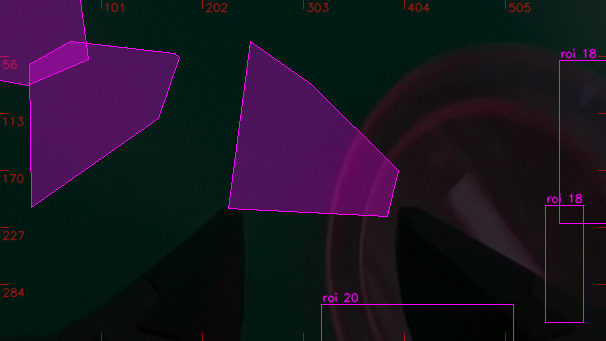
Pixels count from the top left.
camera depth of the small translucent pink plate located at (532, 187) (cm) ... 22.9
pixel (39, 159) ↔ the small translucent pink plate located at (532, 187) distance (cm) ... 19.0
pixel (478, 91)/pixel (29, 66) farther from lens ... pixel (478, 91)
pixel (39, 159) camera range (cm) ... 16.2
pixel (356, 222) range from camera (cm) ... 19.7
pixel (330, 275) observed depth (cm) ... 19.0
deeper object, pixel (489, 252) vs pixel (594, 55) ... pixel (594, 55)
